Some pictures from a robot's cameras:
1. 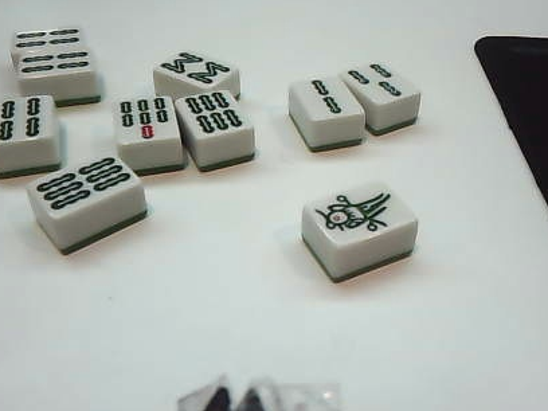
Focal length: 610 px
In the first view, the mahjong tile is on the left.
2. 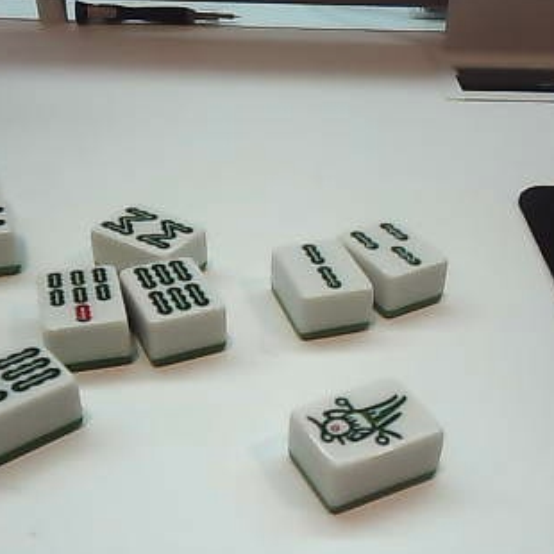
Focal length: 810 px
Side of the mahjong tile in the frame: right.
